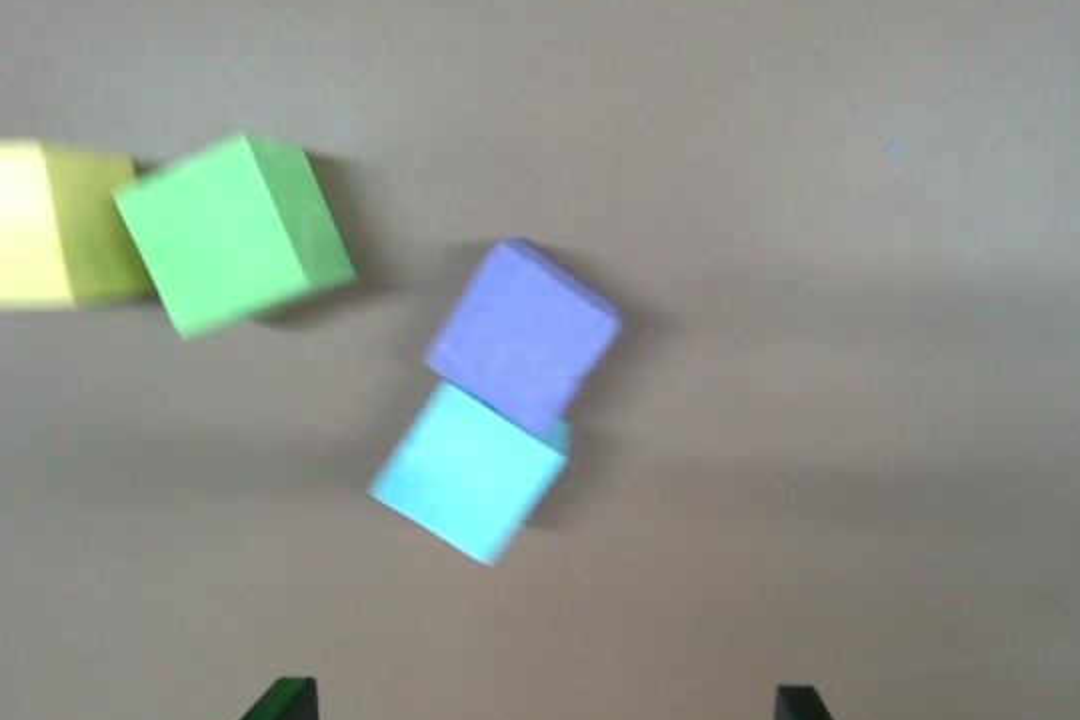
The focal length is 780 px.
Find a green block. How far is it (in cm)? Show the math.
Location: (233, 231)
Endpoints: (148, 270), (323, 195)
Apparent size = sqrt((323 - 148)**2 + (270 - 195)**2) = 190 px
Physical size ~ 7.9 cm
Distance from the camera = focal length * physical size / apparent size = 780 * 7.9 / 190 = 32.4 cm
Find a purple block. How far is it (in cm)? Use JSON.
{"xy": [525, 329], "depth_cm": 31.5}
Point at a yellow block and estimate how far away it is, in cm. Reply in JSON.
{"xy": [19, 223], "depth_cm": 30.2}
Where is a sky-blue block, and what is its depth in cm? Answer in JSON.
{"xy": [465, 471], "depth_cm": 33.0}
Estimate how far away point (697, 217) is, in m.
0.36
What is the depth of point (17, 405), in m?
0.38
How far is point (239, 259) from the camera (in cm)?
30.5
